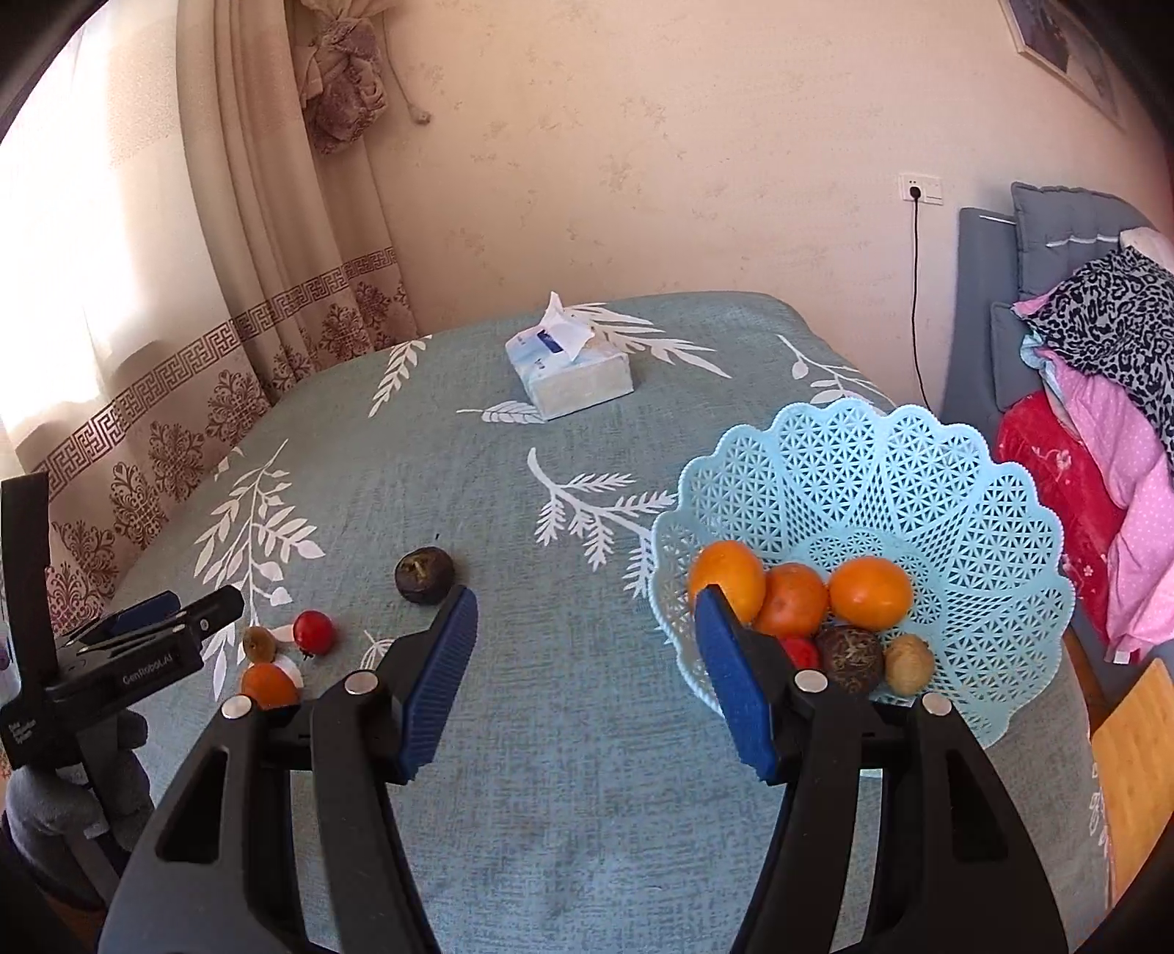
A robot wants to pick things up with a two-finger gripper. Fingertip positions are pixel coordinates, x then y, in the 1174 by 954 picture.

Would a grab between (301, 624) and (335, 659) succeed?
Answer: Yes

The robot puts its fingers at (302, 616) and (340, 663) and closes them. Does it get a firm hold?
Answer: Yes

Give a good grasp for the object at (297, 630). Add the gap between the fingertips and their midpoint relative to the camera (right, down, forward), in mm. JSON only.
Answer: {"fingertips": [[286, 661], [346, 608]], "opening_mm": 57, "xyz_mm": [-173, 100, 244]}

